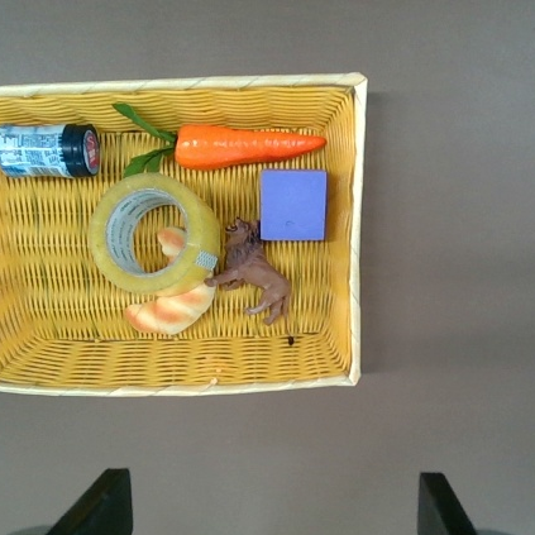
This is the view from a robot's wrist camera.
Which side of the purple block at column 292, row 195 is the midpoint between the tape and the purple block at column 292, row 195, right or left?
Left
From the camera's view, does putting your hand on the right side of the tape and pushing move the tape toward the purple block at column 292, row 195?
No
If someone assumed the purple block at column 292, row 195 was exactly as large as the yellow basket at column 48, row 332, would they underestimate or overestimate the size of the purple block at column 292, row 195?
Overestimate
